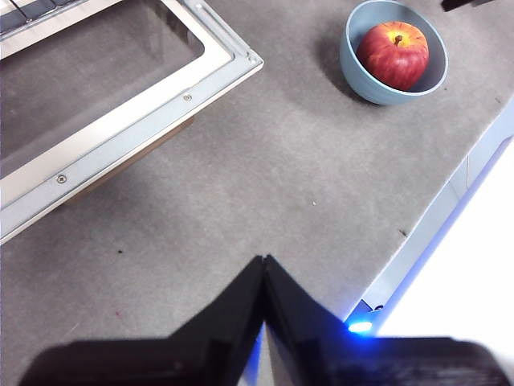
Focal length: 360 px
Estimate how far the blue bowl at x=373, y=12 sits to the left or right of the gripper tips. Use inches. 4.9 in to the right, approximately.
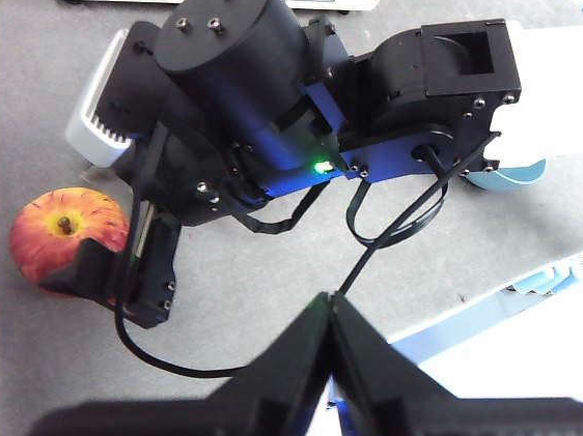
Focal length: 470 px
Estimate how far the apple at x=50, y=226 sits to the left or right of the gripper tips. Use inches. 7.2 in to the left, approximately.
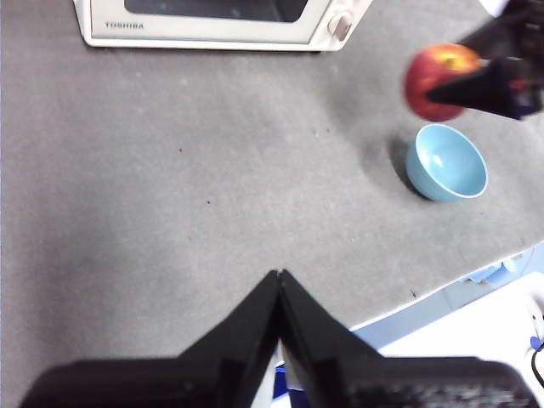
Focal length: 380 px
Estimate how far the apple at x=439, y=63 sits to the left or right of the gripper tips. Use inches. 5.9 in to the right, approximately.
